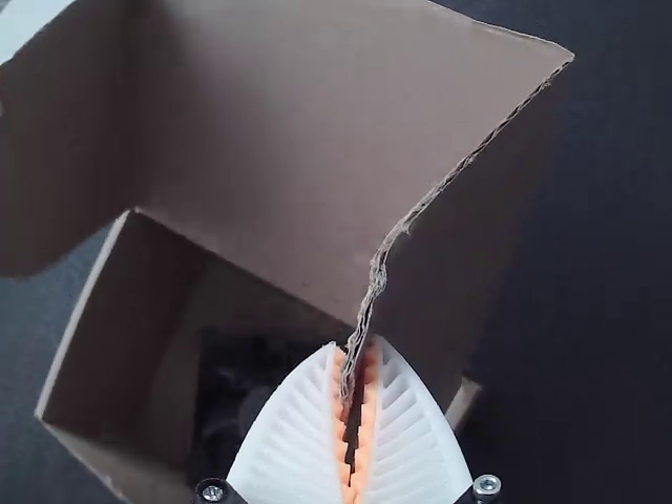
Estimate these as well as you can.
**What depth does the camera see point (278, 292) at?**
34.6 centimeters.

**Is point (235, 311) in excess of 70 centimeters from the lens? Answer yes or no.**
No.

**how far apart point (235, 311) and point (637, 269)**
24.3 centimeters.

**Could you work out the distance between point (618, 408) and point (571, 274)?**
8.2 centimeters.

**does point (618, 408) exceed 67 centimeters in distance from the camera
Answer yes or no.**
No.

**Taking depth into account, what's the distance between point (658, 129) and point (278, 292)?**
26.7 centimeters.

